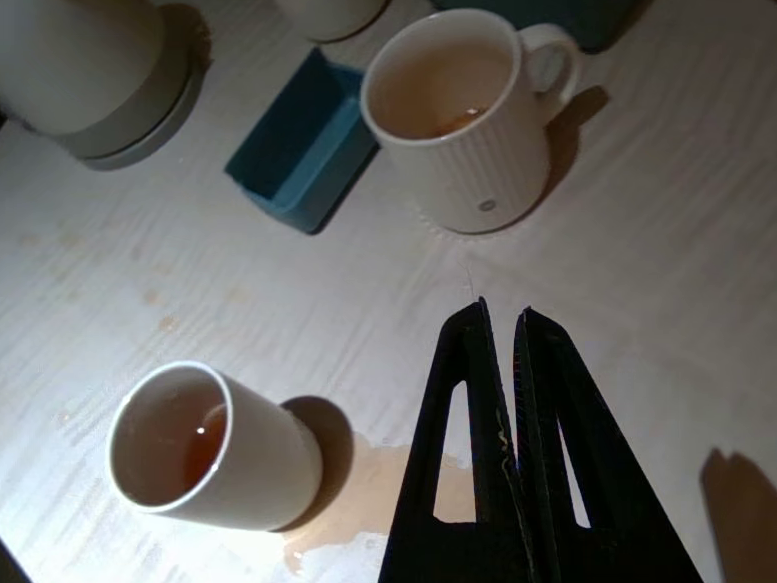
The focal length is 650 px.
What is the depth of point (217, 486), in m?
0.292
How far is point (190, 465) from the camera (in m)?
0.360
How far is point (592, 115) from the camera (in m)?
0.427
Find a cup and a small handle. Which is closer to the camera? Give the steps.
Cup: at (454, 110), depth ≈ 41.5 cm
Small handle: at (543, 37), depth ≈ 35.5 cm
Compare the depths: 35.5 < 41.5
Closer to the camera: small handle
